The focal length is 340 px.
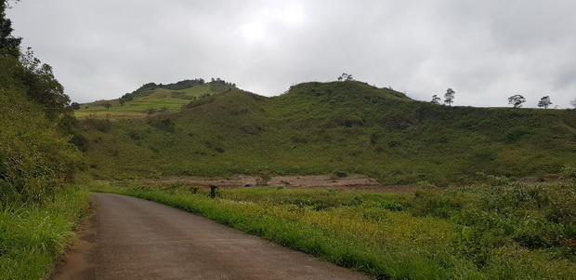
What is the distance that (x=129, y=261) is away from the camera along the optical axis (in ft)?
22.6

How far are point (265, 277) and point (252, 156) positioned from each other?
6529cm

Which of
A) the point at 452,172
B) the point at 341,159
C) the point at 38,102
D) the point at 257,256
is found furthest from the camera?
the point at 341,159

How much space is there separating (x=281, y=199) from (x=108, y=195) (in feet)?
54.3

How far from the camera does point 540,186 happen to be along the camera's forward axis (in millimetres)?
15258

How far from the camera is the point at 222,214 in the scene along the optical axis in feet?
43.9

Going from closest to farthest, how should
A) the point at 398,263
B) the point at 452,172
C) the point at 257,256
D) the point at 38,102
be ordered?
1. the point at 398,263
2. the point at 257,256
3. the point at 38,102
4. the point at 452,172

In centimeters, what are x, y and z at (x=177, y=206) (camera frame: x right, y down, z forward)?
(-595, 361, 1850)

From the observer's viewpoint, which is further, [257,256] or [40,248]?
[257,256]

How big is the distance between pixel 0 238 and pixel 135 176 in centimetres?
5266

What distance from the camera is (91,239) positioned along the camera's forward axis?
30.3 feet

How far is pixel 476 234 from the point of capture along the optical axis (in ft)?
25.9

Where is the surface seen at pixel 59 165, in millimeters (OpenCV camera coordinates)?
(-8682, 955, 13039)

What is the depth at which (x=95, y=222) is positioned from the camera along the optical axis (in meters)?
12.5

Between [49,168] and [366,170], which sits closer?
[49,168]

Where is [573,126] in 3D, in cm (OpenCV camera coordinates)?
(5353, -261, 6419)

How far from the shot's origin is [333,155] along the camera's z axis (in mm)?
69875

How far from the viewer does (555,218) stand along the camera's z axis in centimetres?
1298

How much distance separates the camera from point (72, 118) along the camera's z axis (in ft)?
129

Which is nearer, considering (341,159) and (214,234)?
(214,234)

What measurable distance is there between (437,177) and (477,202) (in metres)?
34.4

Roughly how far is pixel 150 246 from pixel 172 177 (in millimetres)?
49328

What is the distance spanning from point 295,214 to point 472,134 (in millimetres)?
67125
